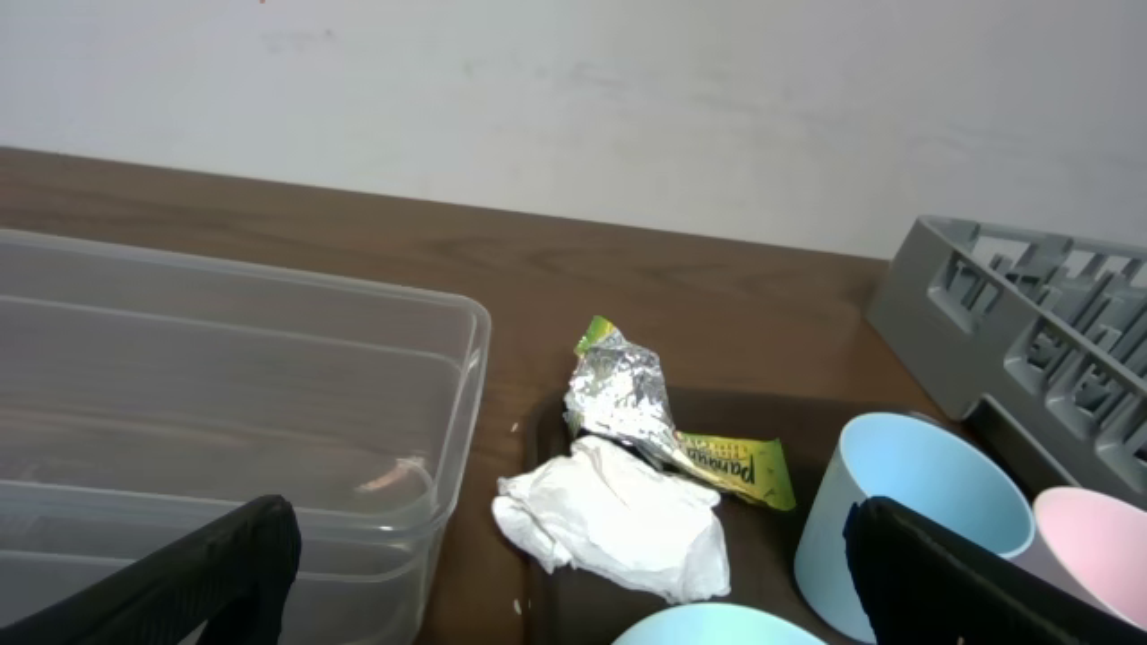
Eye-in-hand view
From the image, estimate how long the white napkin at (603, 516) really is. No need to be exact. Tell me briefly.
The estimated length of the white napkin at (603, 516) is 11 centimeters.
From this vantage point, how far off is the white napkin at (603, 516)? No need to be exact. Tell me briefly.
Measured from the camera, the white napkin at (603, 516) is 28 centimeters away.
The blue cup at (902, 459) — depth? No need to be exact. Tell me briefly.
Relative to the camera, the blue cup at (902, 459) sits at a depth of 27 centimeters.
